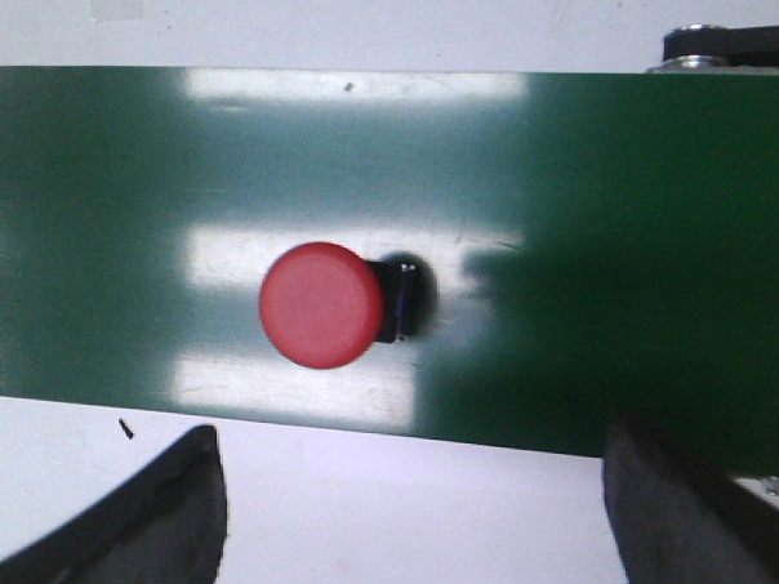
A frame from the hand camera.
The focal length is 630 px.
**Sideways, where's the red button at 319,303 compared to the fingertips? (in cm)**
3 to the left

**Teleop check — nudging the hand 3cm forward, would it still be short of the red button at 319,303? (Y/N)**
Y

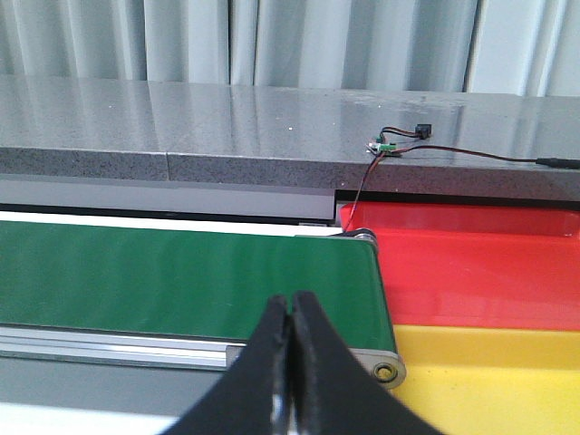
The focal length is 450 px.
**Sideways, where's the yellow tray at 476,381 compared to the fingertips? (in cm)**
14 to the right

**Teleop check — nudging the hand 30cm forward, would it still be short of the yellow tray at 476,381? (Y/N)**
N

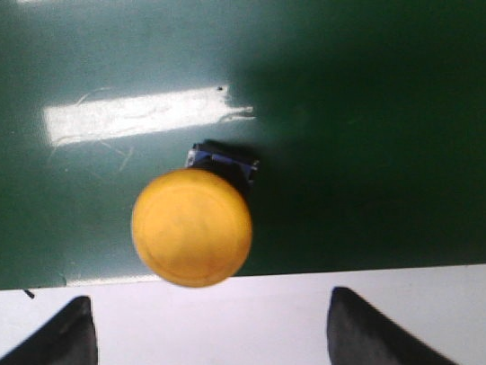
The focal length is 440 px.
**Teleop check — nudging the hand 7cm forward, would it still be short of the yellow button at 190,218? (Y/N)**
N

